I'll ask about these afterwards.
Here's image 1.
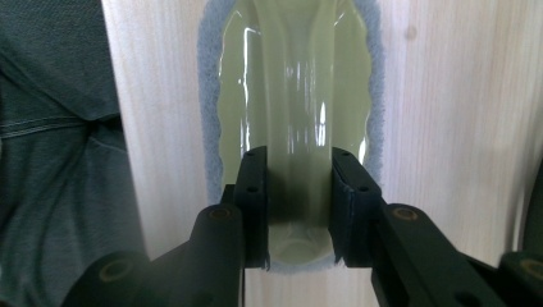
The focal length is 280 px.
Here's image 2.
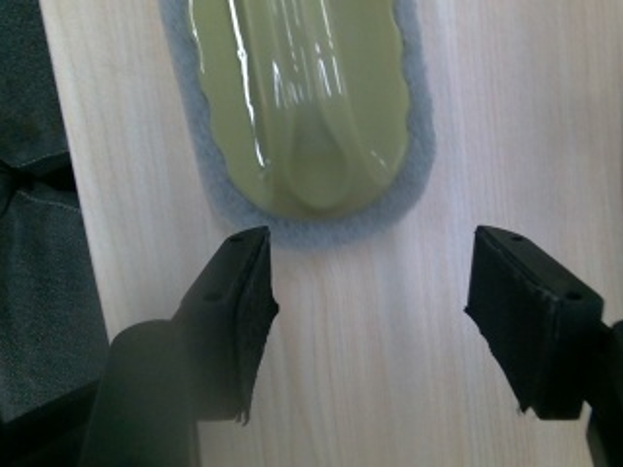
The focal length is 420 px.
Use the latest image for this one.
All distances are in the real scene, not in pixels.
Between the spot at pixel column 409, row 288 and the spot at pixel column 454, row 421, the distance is 61 millimetres.
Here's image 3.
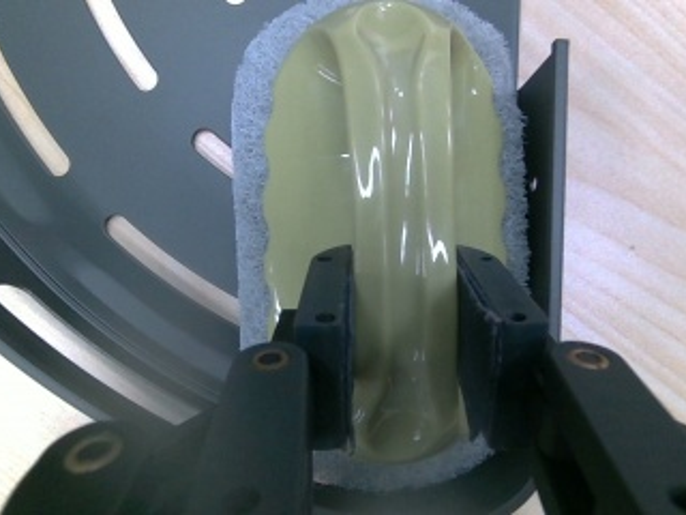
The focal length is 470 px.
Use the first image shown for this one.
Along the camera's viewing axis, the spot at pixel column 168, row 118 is 152 millimetres out.
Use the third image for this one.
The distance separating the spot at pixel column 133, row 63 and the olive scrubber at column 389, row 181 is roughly 112 millimetres.
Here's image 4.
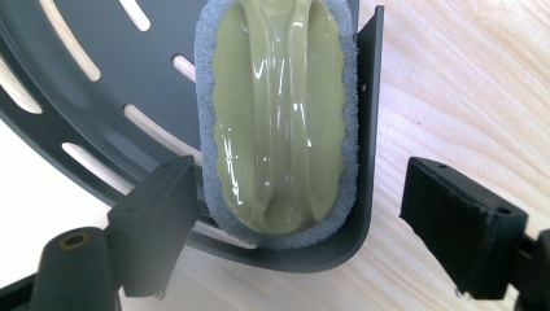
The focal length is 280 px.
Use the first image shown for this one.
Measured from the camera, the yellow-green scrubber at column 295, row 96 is 90 millimetres away.
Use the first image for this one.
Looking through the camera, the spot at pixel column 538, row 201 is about 144 millimetres away.
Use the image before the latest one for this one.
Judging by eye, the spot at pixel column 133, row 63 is 153 millimetres from the camera.
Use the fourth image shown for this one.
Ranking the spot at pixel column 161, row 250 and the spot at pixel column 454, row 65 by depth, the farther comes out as the spot at pixel column 454, row 65.
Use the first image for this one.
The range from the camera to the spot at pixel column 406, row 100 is 142 millimetres.
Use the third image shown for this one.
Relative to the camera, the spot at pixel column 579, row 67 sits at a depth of 145 millimetres.
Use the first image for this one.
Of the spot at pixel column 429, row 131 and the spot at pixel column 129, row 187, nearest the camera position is the spot at pixel column 429, row 131.
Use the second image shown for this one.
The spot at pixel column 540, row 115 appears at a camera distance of 154 millimetres.
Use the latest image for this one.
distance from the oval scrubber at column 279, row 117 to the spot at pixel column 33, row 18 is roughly 153 millimetres
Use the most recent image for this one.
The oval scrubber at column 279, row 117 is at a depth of 121 millimetres.
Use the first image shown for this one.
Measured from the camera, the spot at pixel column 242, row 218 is 72 millimetres away.
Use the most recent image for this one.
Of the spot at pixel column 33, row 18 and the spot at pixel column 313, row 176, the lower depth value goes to the spot at pixel column 313, row 176.
